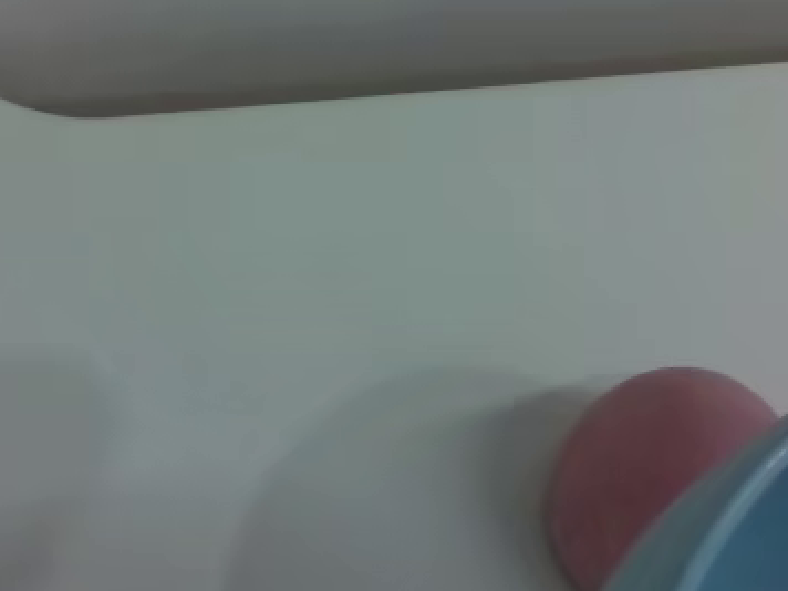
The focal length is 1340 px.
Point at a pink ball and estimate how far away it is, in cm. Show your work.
Location: (669, 423)
Edges: (552, 540), (722, 375)
Apparent size = √((722 − 552)² + (540 − 375)²) = 237 px
Physical size ≈ 5.6 cm
Depth = focal length × physical size / apparent size = 1340 × 5.6 / 237 = 31.7 cm
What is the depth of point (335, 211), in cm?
36.8
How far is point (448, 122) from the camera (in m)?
0.396
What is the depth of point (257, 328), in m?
0.341
